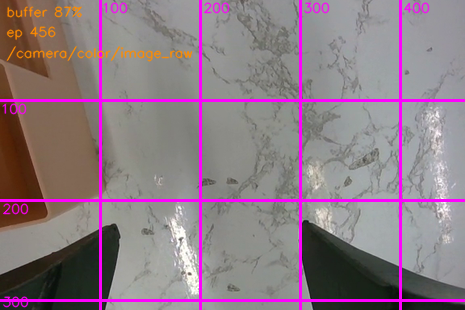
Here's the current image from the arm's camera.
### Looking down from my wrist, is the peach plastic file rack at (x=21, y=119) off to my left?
yes

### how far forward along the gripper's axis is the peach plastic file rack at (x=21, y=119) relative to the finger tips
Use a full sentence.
Looking down the gripper's axis, the fingertips are behind the peach plastic file rack at (x=21, y=119) by 4.9 cm.

